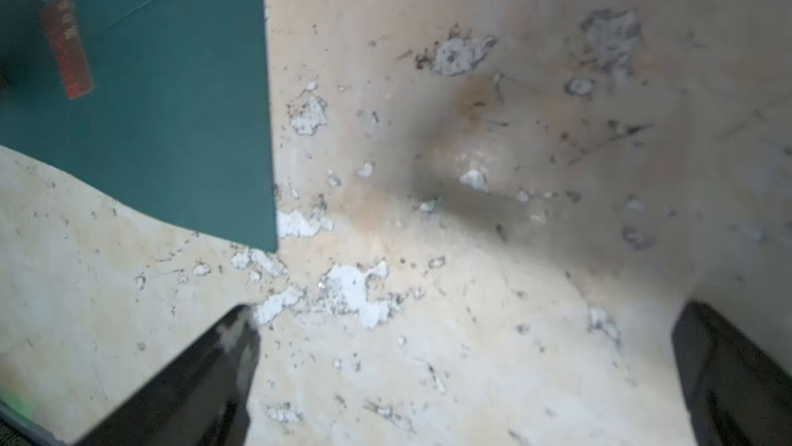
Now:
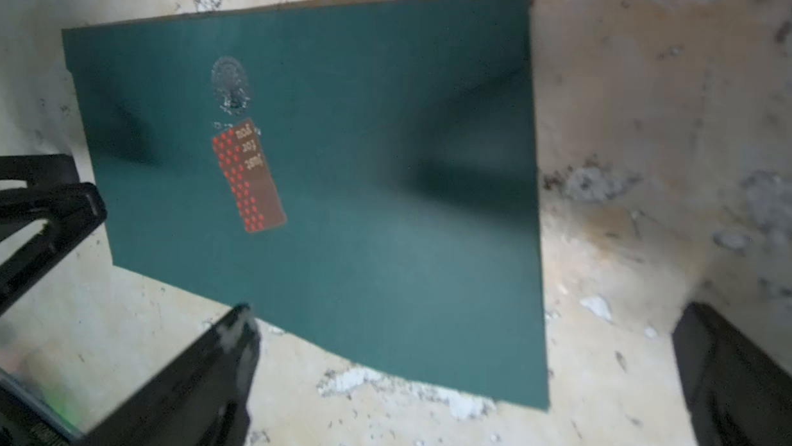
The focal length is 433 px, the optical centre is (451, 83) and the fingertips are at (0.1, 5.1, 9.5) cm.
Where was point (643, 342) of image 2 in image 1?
[517, 208]
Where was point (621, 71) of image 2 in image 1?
out of view
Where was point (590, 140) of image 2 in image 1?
[451, 11]
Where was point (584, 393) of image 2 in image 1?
[474, 271]
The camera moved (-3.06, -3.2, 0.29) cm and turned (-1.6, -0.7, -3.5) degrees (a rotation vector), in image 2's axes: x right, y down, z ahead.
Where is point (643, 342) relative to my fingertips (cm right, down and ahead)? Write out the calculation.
Same point in image 1: (517, 208)
Lens distortion: small
Without the rotation = (517, 208) rotated by (1.6, 0.7, 3.5) degrees = (515, 199)
Parallax in y = 199 - 342 = -143 px
Pixels from centre = 199 - 83 = 116 px
Depth = (focal length × move down - pixels from centre × move ahead) / parallax = (433 × (-3.2) - 116 × 0.29) / (-143) = (-1385.6 - 33.64) / (-143) = -1419.24 / (-143) = 9.9 cm
Right of the camera ≈ 4.4 cm
Down from the camera ≈ 5.5 cm
From the fingertips = (right, down, depth) - fingertips = (4.4, 5.5, 9.9) - (0.1, 5.1, 9.5) = (4.3, 0.4, 0.4) cm
Between the fingers? maybe
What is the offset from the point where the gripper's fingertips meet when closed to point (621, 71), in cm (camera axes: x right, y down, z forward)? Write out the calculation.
Same point in image 1: out of view, so can't triangulate
Depth by eye ≈ 9.7 cm
Right of the camera = (x - centre x) × depth / focal length = (621 - 451) × 9.7 / 433 = 3.8 cm
Down from the camera = (y - centre y) × depth / focal length = (71 - 83) × 9.7 / 433 = -0.3 cm
From the fingertips = (right, down, depth) - fingertips = (3.8, -0.3, 9.7) - (0.1, 5.1, 9.5) = (3.7, -5.4, 0.2) cm
Between the fingers? no
